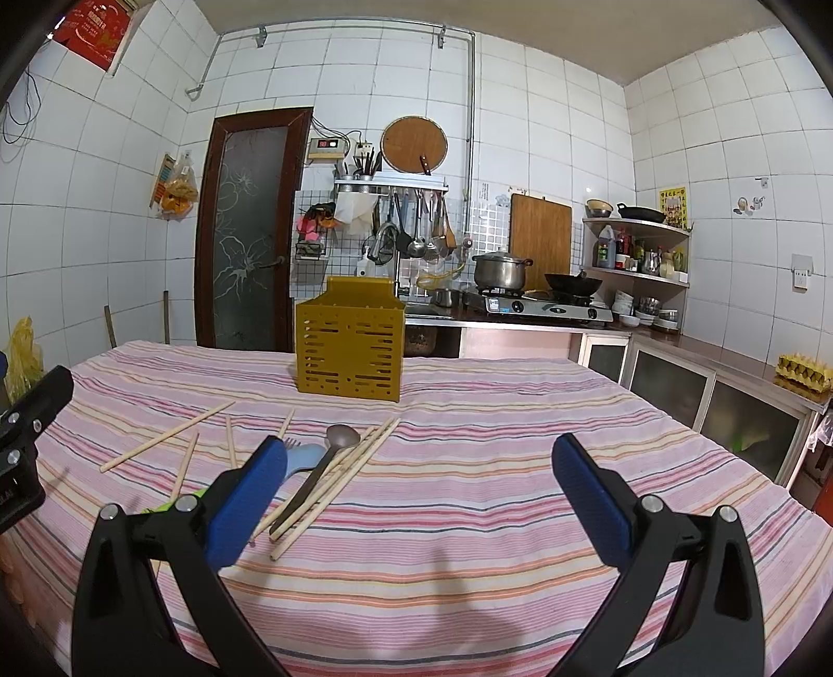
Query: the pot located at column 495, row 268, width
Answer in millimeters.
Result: 165 mm.
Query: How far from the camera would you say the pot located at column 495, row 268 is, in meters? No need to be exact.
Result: 1.38 m.
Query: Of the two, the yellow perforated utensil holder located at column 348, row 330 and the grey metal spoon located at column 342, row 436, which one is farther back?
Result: The yellow perforated utensil holder.
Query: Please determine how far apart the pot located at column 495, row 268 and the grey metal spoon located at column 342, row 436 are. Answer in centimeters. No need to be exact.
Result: 122 cm.
